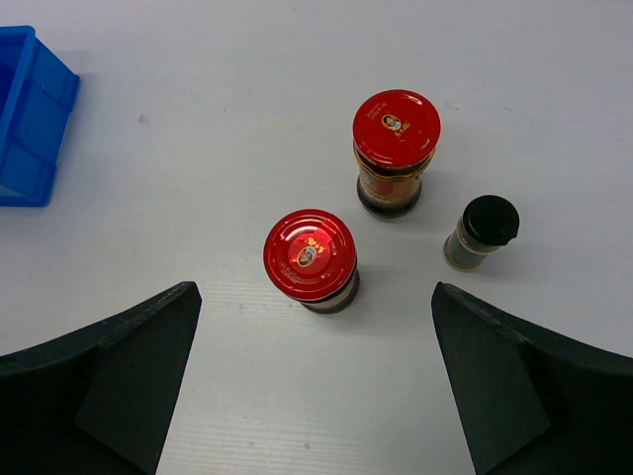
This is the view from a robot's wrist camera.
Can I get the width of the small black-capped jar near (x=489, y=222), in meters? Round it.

I'd put it at 0.04 meters.

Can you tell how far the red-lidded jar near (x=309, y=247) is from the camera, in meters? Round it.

I'd estimate 0.27 meters.

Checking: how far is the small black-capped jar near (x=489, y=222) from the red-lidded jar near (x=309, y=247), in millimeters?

Best guess: 138 millimeters.

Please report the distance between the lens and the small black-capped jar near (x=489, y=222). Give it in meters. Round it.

Looks like 0.29 meters.

